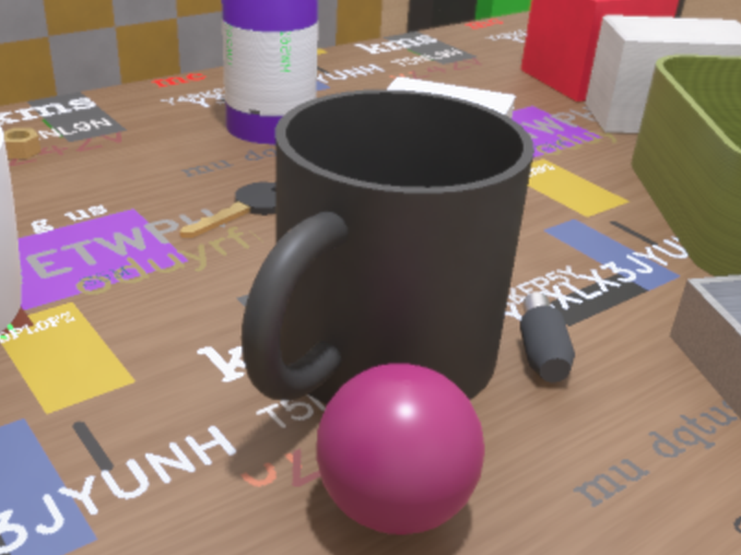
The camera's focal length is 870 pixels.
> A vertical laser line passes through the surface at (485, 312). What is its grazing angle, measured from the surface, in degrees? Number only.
0
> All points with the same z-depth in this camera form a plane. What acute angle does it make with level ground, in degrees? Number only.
58
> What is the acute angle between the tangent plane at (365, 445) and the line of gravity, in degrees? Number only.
38
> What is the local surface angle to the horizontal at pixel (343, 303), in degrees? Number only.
90
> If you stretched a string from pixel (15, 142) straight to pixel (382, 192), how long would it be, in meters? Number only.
0.24
